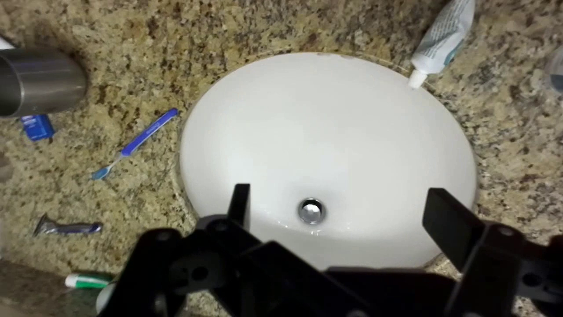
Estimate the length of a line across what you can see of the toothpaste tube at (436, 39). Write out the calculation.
True span ≈ 3.6 cm
Edge pixels: (425, 33), (456, 51)
Apparent span = √((456 - 425)² + (51 - 33)²) = 36 px
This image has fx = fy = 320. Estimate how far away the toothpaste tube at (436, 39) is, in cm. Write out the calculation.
Distance from the camera = focal length × true span / apparent span = 320 × 3.6 / 36 = 32.0 cm
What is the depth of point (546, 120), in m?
0.351
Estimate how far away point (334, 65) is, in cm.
39.5
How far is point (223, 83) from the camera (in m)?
0.436
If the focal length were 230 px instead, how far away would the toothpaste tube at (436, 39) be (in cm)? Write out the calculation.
Distance from the camera = focal length × true span / apparent span = 230 × 3.6 / 36 = 23.0 cm
